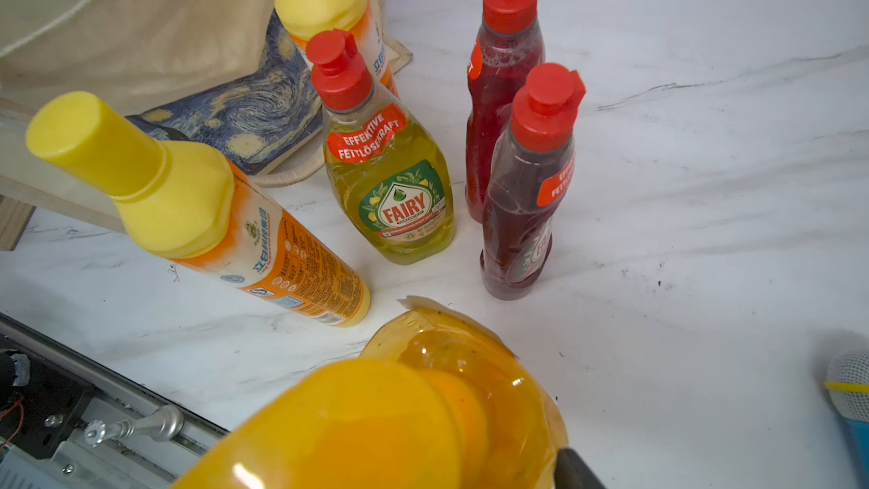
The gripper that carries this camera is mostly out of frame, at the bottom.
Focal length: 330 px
Q: What's the sideways correction so the jaws line up with the green bottle at column 393, row 188, in m? A rough figure will do. Format: JSON Positive means right.
A: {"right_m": -0.05}
Q: How far in front of the tool tip does the green bottle at column 393, row 188 sit along the gripper's axis, ignoring sideways offset, in m? A rough figure will do. Format: JSON
A: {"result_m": 0.18}
Q: Give the up/down error between the gripper's forward axis and the green bottle at column 393, row 188, measured in the wrist camera view. Use m. A rough figure will do. Format: JSON Count up as positive.
A: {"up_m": 0.04}
